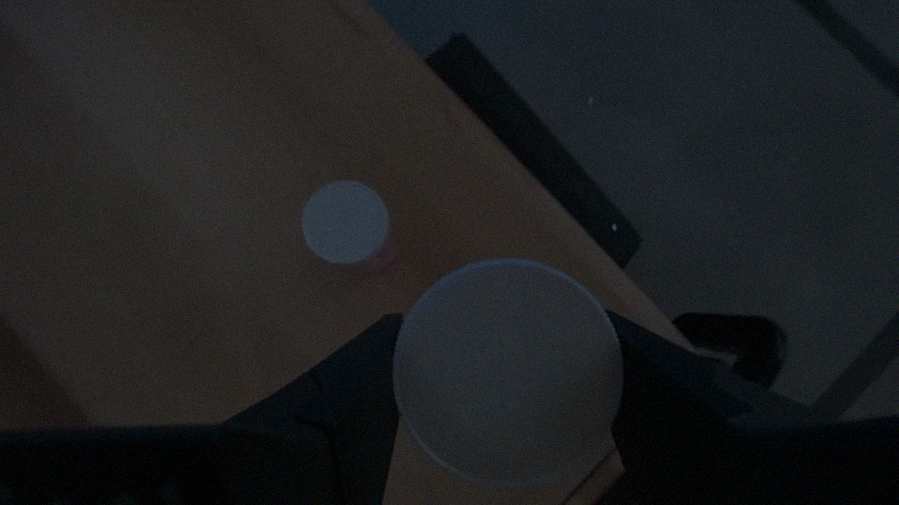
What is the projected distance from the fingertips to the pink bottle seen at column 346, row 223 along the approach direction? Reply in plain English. The pink bottle seen at column 346, row 223 is 3.8 cm ahead.
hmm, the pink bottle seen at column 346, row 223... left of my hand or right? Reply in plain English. Looks like left.
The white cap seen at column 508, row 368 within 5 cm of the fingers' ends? Yes
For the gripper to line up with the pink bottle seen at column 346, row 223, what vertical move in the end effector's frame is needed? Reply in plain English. 1.5 cm up.
